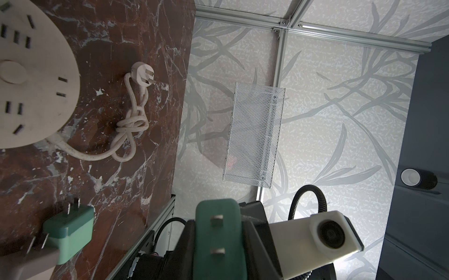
Compute the depth of the white plug located at (142, 72) in camera coordinates. about 10.6in
Compute the depth of the teal plug located at (69, 228) in camera coordinates. about 6.9in
Compute the depth of the round power strip located at (39, 74) in camera coordinates. about 4.9in
Determine whether the white plug located at (142, 72) is narrower than 0.9in. Write 1 for yes and 0 for no. 0
Compute the norm of the vector from the white plug located at (142, 72) to the teal plug located at (69, 228). about 8.8in
